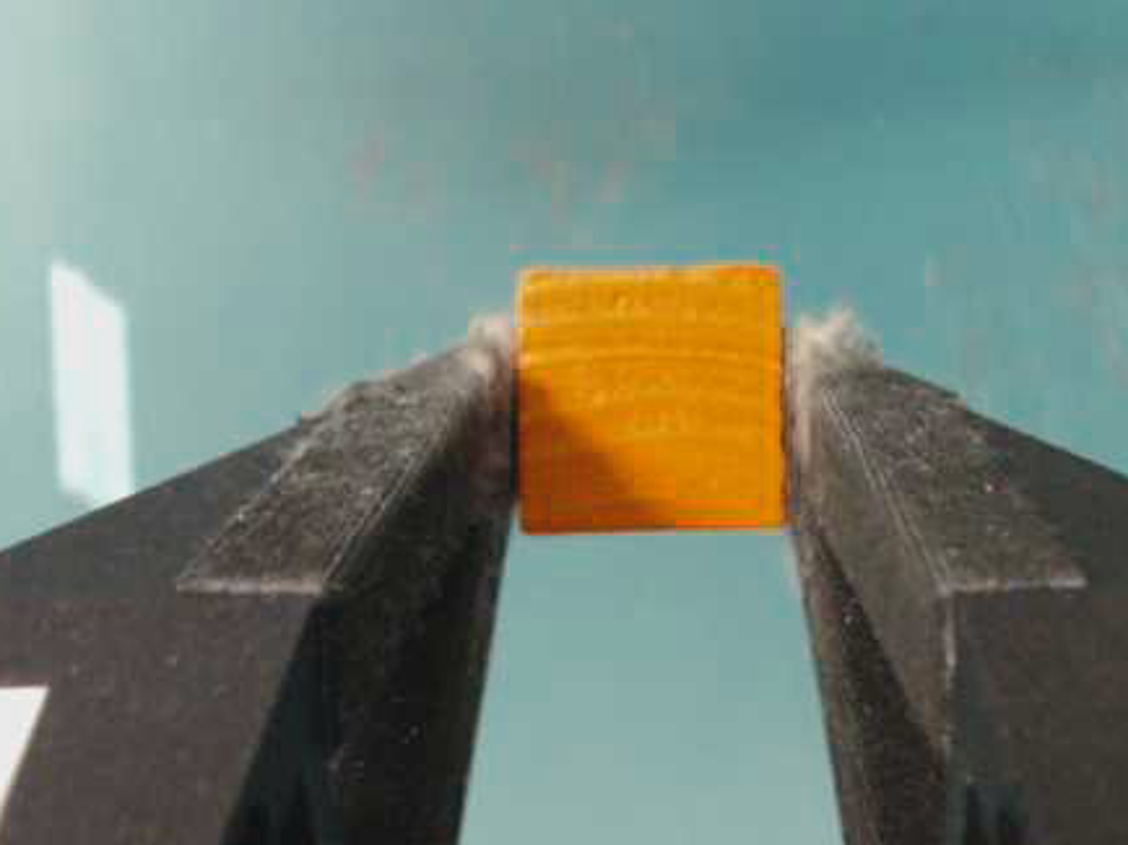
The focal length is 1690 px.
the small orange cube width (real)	2.2 cm.
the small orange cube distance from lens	13.9 cm.
